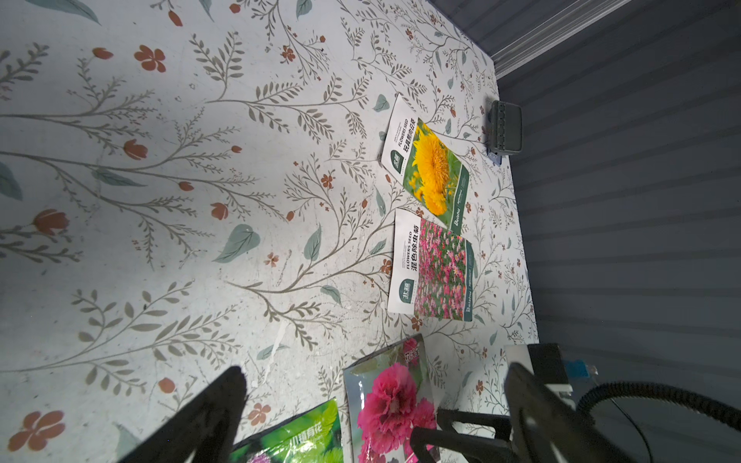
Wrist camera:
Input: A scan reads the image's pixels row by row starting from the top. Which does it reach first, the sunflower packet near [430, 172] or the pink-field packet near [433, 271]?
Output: The sunflower packet.
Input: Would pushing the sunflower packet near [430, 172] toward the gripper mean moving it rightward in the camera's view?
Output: No.
